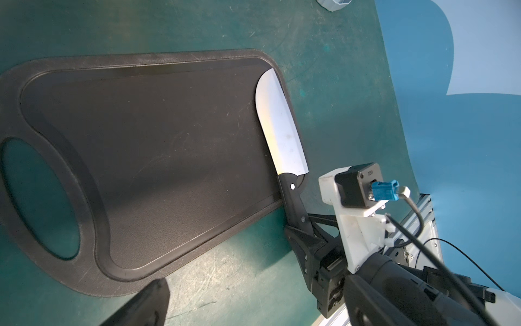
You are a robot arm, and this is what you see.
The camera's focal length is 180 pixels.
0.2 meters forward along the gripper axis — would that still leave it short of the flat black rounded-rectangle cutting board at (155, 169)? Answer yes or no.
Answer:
No.
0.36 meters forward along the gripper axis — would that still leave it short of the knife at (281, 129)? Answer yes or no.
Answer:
No.
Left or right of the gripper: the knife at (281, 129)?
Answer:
Right.
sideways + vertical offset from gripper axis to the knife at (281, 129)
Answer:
Right 0.035 meters / up 0.020 meters.
